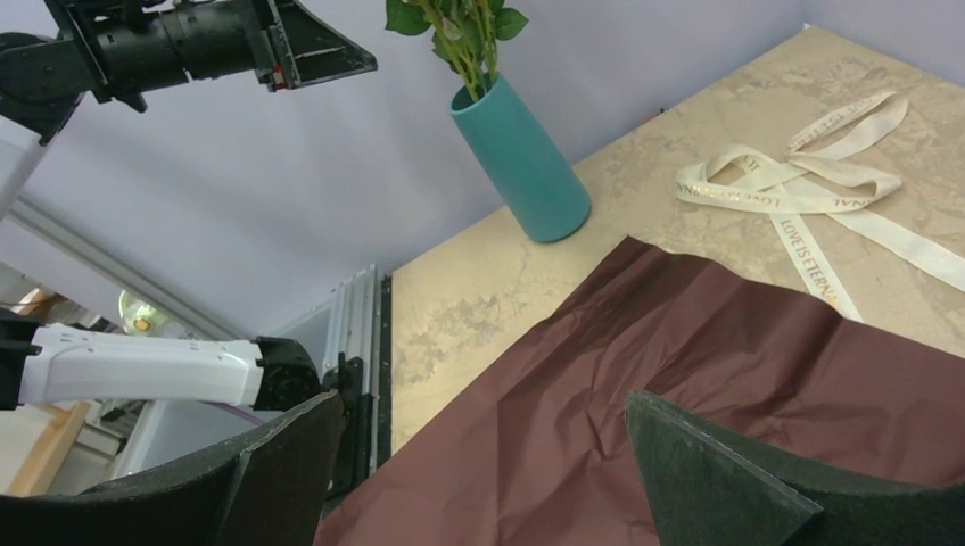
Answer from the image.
Query: sideways move needed to align with the maroon wrapping paper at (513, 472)? Measure in meters.
Result: Right by 0.026 m.
